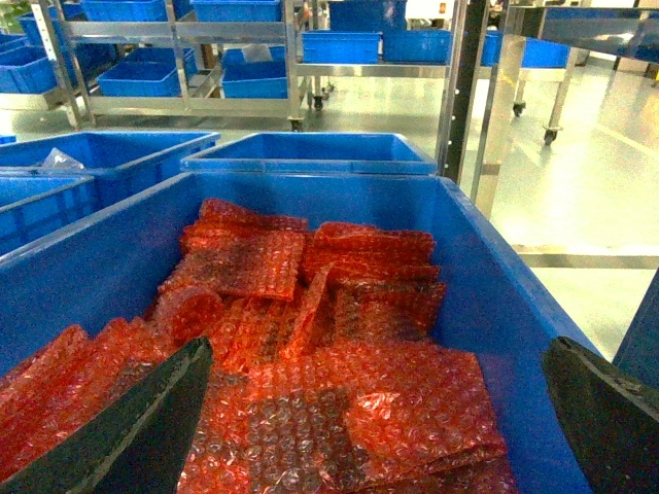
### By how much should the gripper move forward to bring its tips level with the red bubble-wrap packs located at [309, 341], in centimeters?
17.6 centimeters along the approach axis.

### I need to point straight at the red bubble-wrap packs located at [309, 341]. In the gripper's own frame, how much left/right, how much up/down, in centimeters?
Move 3.3 centimeters left and 15.4 centimeters down.

